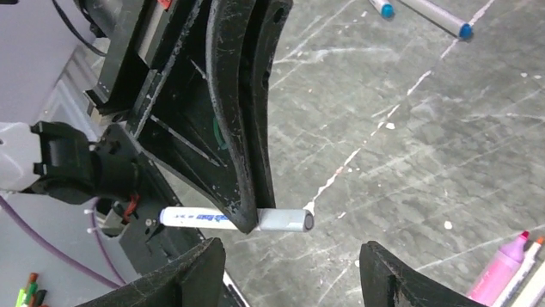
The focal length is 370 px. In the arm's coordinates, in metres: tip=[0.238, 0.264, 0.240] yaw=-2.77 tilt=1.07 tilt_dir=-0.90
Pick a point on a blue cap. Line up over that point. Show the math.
Blue cap: at (388, 15)
Spot straight below the gripper: (418, 246)
Gap right in the image ≈ -0.020 m
Gap up in the image ≈ 0.235 m
Image right, in the arm's axes = (cos(yaw), sin(yaw)) = (cos(-2.77), sin(-2.77)) = (-0.932, -0.363)
Image up, in the arm's axes = (-sin(yaw), cos(yaw)) = (0.363, -0.932)
Move = gap right × image right + gap up × image up = -0.020 × (-0.932, -0.363) + 0.235 × (0.363, -0.932) = (0.104, -0.212) m
New position = tip + move = (0.238, 0.264) + (0.104, -0.212) = (0.342, 0.052) m
Length of the move = √(0.104² + (-0.212)²) = 0.236 m
Lined up to begin with (within 0.02 m)? 0.236 ≥ 0.02, so no
